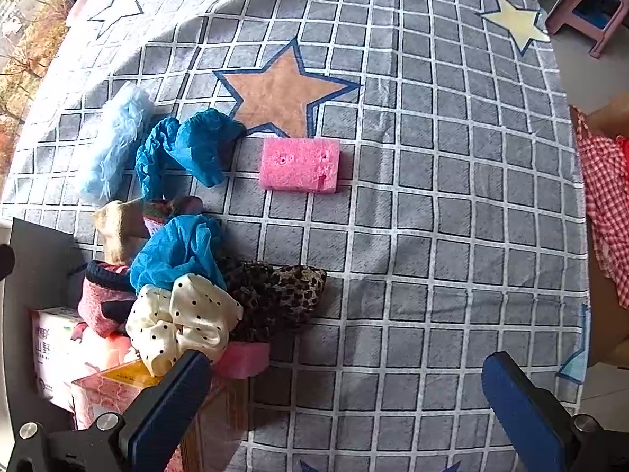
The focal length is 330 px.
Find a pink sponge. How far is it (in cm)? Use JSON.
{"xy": [304, 165], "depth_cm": 27.4}
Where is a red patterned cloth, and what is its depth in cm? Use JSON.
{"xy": [604, 174], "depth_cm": 41.8}
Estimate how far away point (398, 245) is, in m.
0.287
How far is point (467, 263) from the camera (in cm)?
29.1
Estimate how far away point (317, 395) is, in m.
0.272
